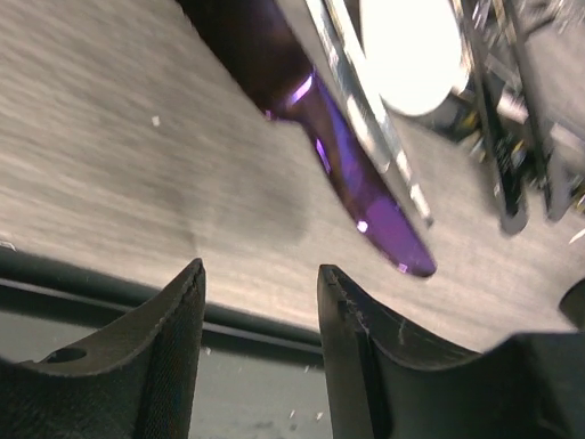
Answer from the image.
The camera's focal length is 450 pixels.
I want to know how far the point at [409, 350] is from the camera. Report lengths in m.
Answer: 0.079 metres or so.
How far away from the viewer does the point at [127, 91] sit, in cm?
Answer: About 11.4 centimetres from the camera.
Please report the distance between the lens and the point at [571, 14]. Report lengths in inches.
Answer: Estimated at 5.2 inches.
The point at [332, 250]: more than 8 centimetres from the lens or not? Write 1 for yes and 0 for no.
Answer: 1
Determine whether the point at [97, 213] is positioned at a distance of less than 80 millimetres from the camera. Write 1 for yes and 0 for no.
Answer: 0
